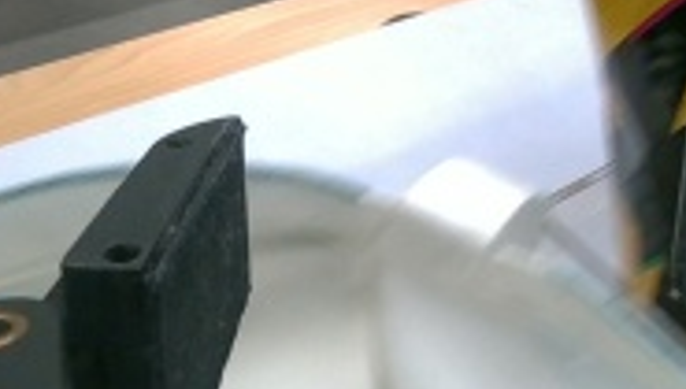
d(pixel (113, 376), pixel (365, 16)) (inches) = 18.9
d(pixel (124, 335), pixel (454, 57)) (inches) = 16.1
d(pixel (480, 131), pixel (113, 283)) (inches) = 13.9
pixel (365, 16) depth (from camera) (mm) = 531
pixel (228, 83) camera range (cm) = 44.2
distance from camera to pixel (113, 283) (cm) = 6.9
